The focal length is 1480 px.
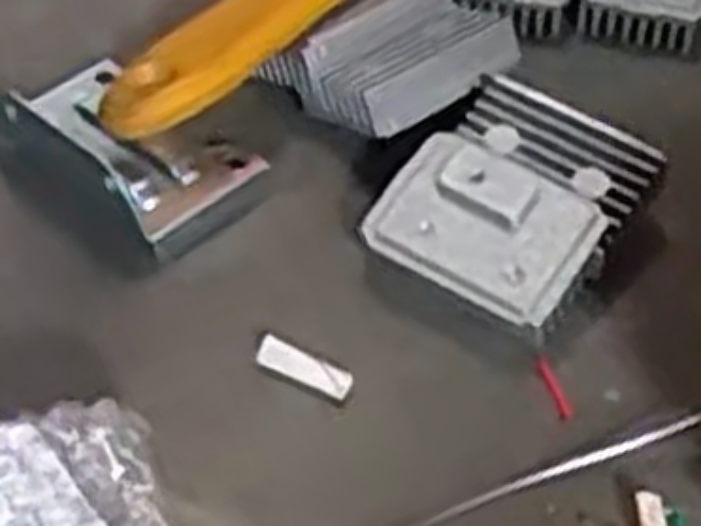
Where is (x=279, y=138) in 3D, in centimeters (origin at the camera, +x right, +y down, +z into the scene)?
(-1.7, -3.0, 35.8)

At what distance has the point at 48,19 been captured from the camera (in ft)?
1.32

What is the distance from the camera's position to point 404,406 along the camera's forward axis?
30.2 centimetres

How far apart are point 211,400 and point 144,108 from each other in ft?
0.23

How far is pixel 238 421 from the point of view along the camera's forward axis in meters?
0.30

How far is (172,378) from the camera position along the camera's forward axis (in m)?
0.31

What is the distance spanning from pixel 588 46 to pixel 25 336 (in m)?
0.17

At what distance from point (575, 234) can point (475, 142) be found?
0.114ft

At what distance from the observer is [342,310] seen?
0.32m

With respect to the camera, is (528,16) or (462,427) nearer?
(462,427)

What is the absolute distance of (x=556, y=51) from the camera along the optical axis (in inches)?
15.05

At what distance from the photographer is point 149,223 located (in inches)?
12.83

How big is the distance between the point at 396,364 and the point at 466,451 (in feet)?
0.09

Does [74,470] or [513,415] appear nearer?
[74,470]

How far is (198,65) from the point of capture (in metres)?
0.33

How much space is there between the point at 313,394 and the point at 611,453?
6.1 cm

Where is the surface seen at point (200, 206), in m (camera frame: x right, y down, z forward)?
(-0.034, -0.013, 0.333)

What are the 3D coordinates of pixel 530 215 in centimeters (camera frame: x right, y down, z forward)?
(3.9, -1.0, 31.5)

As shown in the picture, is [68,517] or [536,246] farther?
[536,246]

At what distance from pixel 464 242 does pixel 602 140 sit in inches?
1.67

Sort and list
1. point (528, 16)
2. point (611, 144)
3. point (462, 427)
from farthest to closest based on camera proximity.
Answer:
point (528, 16)
point (611, 144)
point (462, 427)

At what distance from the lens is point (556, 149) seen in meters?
0.33

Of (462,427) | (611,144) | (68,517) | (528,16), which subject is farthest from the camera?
(528,16)
